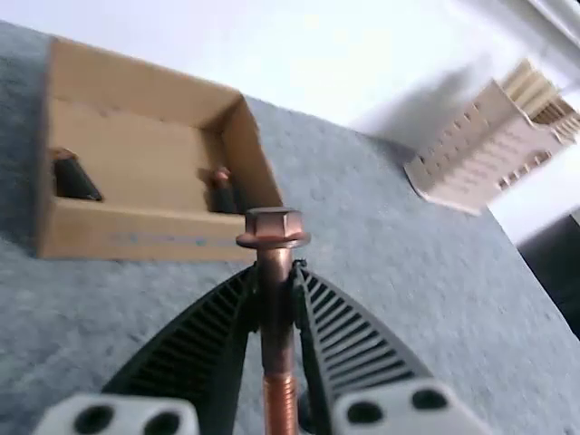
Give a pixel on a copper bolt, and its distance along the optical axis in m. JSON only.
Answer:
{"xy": [275, 237], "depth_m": 0.110}

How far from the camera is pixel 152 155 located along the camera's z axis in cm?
33.6

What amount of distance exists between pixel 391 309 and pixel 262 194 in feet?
0.531

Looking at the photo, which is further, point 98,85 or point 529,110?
point 529,110

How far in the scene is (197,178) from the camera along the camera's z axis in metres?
0.349

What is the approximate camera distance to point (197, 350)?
0.307ft

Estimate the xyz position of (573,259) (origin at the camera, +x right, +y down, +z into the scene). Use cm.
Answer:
(95.1, 14.5, 137.7)

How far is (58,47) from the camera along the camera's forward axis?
0.288 metres

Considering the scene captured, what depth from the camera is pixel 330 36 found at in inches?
17.83

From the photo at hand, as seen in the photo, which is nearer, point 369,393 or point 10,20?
point 369,393

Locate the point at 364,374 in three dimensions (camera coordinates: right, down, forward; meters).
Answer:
(0.015, 0.032, 0.084)

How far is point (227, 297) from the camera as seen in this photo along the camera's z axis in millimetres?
115

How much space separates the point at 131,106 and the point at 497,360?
1.407ft

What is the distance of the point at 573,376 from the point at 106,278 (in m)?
0.533

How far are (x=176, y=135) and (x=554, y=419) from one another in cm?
46.5

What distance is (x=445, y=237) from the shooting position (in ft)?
1.750

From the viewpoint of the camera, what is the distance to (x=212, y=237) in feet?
0.896

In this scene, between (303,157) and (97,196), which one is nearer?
(97,196)
